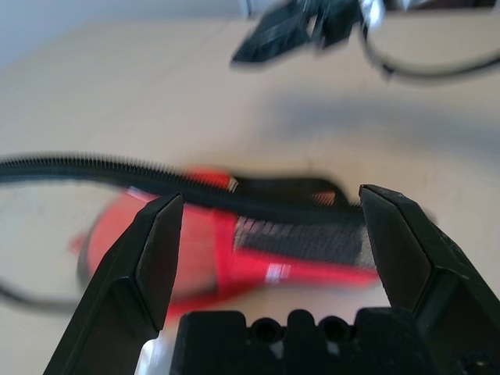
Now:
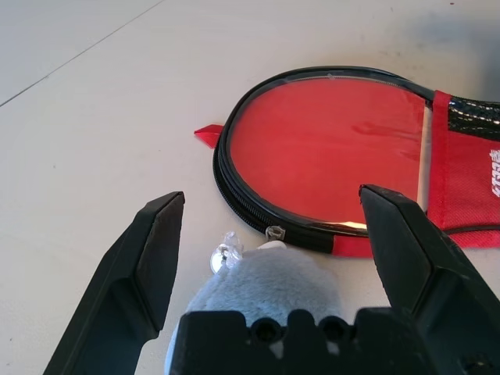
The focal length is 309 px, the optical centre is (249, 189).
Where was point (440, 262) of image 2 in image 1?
on the gripper
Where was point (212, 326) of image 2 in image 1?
on the gripper
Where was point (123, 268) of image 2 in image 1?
on the gripper
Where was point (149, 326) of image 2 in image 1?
on the gripper
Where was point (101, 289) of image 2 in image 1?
on the gripper
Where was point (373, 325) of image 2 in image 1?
on the gripper
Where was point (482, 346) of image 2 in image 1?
on the gripper
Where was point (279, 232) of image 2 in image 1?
hidden
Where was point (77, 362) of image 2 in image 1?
on the gripper
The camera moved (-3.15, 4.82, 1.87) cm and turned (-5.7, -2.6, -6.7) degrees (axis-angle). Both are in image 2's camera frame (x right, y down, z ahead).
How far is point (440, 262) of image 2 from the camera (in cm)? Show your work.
Same point in image 1: it moves with the camera, so can't triangulate
Depth by eye ≈ 7.5 cm
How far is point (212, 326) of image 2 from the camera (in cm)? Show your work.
Same point in image 1: it moves with the camera, so can't triangulate
Depth by eye ≈ 6.2 cm
